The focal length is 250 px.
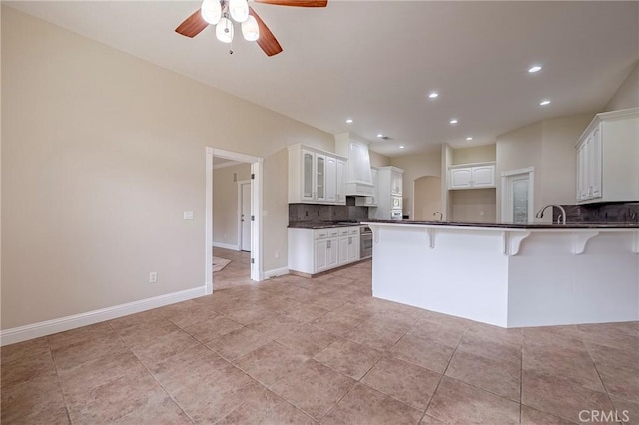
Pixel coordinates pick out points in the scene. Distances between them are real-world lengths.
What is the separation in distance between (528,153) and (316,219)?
4760mm

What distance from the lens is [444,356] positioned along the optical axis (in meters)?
2.11

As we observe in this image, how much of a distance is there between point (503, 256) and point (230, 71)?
156 inches

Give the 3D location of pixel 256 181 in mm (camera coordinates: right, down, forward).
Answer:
(-1119, -555, 4426)

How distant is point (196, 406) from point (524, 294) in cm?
313

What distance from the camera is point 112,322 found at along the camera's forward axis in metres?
2.77

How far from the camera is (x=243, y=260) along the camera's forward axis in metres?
6.18

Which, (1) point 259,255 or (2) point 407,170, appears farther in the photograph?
(2) point 407,170

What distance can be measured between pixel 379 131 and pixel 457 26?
3381 millimetres

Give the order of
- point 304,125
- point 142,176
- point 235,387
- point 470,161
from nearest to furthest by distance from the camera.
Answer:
point 235,387, point 142,176, point 304,125, point 470,161

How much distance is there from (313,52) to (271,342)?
317 cm

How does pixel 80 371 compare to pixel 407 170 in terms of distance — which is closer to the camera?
pixel 80 371

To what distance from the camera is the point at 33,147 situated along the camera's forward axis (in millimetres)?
2412

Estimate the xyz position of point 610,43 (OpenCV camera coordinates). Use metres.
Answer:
(3.20, -1.86, 2.76)

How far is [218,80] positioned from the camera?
358 centimetres

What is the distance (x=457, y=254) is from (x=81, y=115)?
4.41 m

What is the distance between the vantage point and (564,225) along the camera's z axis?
8.13 ft

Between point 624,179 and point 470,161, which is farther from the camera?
point 470,161

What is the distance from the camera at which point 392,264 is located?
3.39 m

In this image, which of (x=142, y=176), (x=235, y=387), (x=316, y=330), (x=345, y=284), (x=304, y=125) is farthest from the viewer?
(x=304, y=125)

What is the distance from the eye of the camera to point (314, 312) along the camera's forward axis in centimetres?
304

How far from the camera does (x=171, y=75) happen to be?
3.35 metres

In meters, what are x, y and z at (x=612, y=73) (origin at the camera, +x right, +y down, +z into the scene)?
(3.93, -1.87, 3.37)
